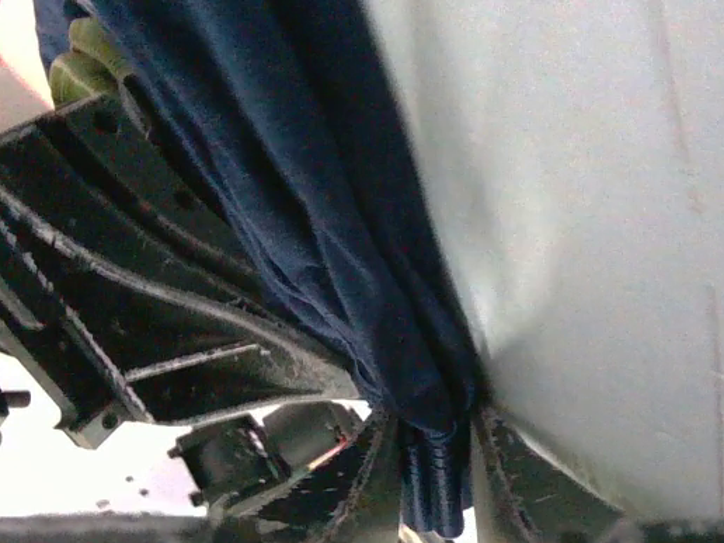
Tell me the sideways offset of the navy cloth near column 258, row 69 relative to the end effector. Answer in centimeters. Answer: Left by 3 cm
I'd like the distance from the camera to the navy cloth near column 258, row 69. Answer in centimeters. Answer: Around 10 cm
